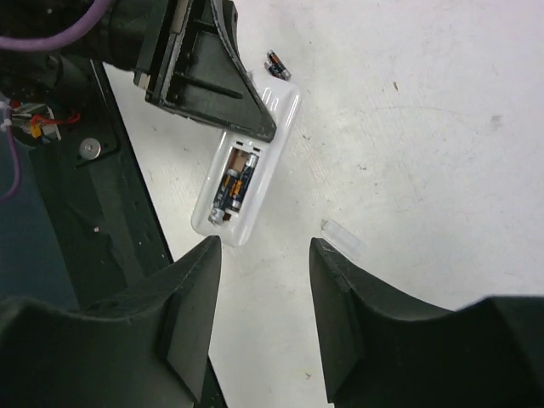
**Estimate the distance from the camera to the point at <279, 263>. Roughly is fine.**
approx. 16 in

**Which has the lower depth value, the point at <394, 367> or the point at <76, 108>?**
the point at <394, 367>

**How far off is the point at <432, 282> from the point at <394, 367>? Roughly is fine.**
approx. 15 in

